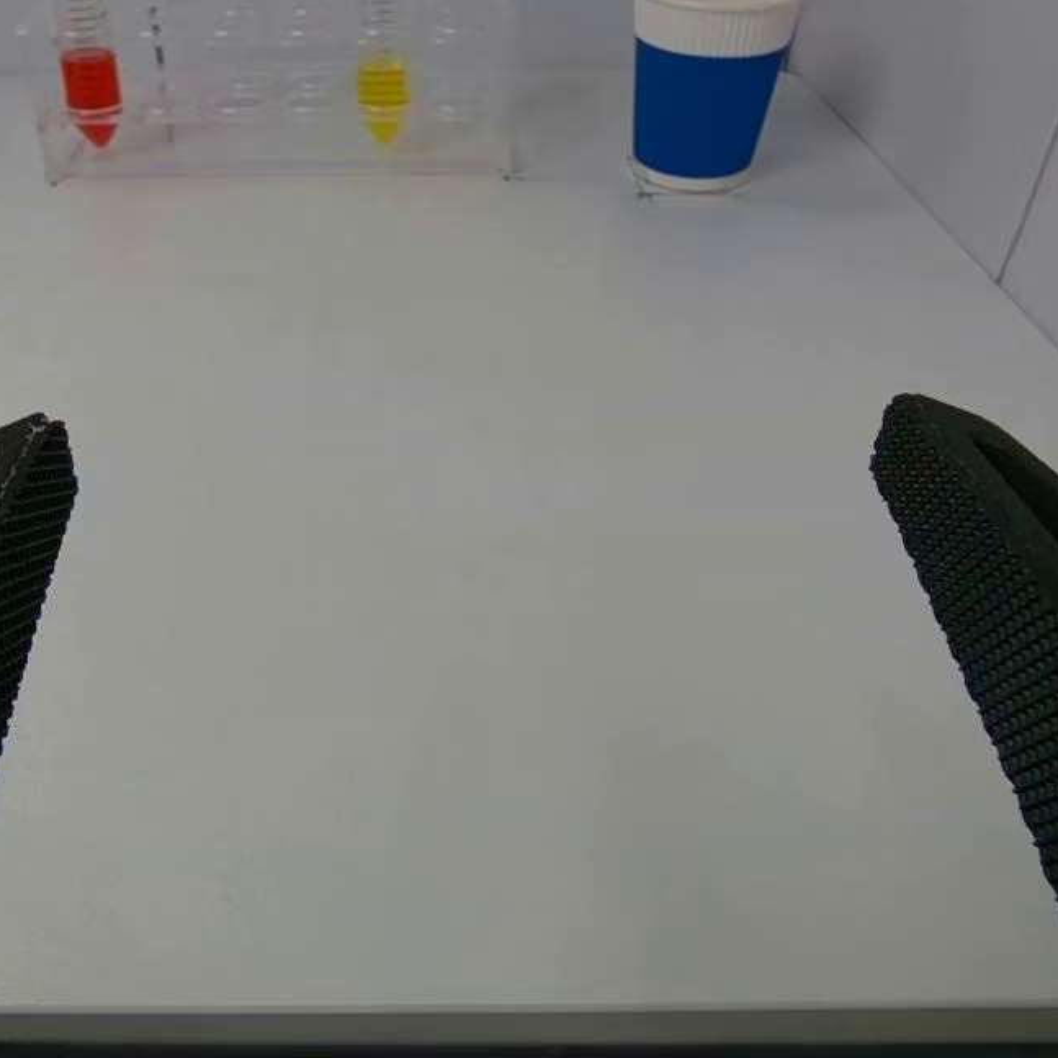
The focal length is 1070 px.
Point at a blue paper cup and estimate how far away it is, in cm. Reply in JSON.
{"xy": [715, 8], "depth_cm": 45.4}
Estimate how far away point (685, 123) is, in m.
0.49
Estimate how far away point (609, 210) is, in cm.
50.4
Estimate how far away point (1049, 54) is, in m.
0.41
